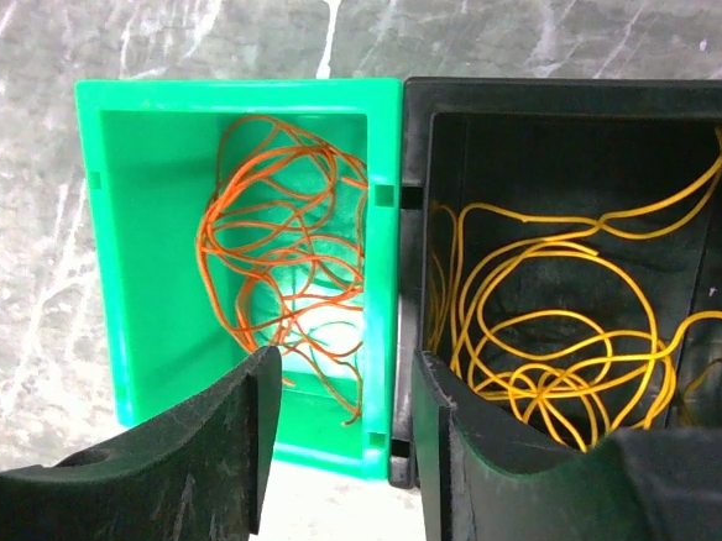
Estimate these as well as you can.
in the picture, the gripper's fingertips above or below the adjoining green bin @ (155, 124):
below
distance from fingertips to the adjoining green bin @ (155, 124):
13.5 cm
